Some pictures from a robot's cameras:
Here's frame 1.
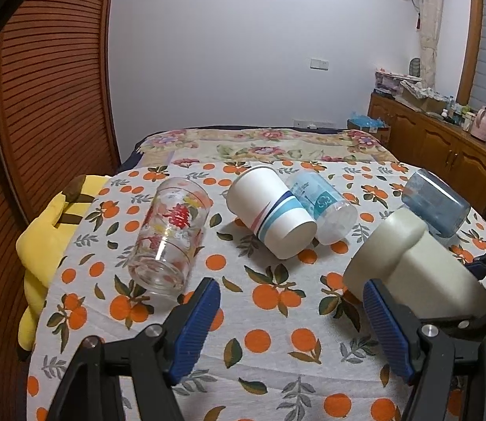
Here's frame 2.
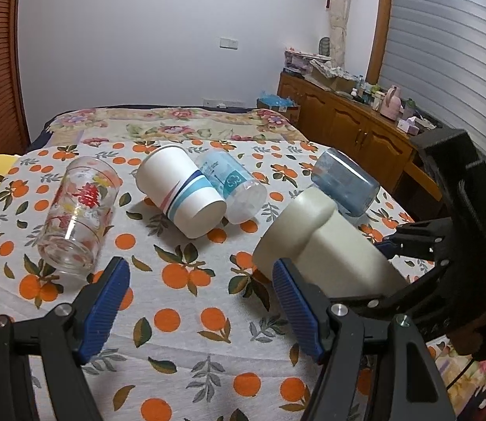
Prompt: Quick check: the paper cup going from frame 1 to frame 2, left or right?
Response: left

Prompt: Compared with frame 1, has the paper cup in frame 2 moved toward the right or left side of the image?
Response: left

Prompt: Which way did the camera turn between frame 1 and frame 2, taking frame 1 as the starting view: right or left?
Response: right

